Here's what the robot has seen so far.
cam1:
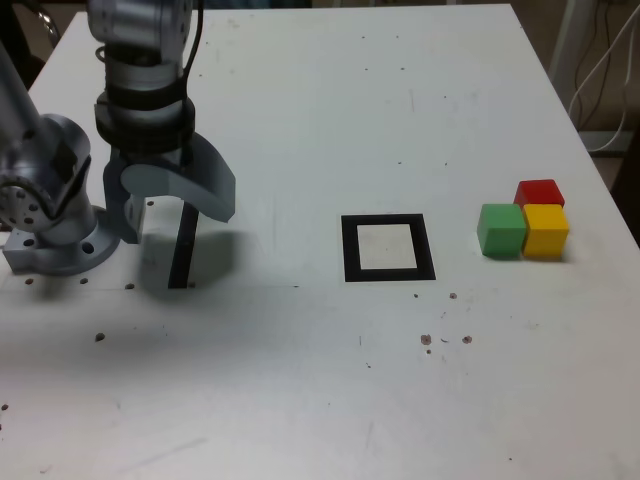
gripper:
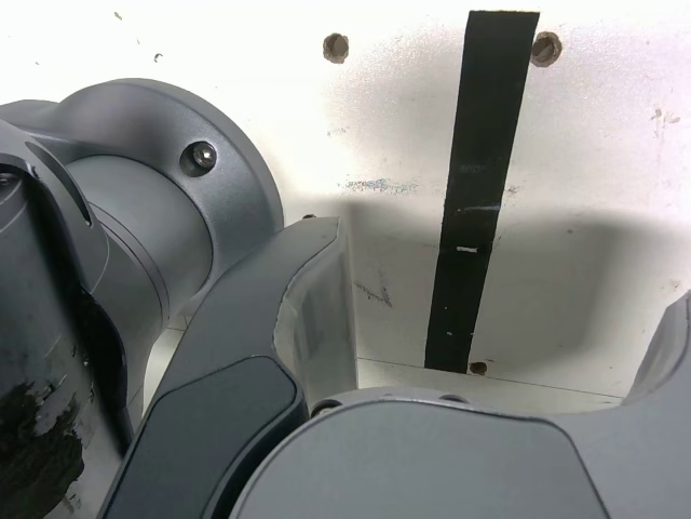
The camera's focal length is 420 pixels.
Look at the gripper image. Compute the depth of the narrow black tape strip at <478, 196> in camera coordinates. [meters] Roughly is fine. 0.15
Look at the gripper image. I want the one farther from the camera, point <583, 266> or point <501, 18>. point <583, 266>
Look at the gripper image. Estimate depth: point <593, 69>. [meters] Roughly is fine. 0.13
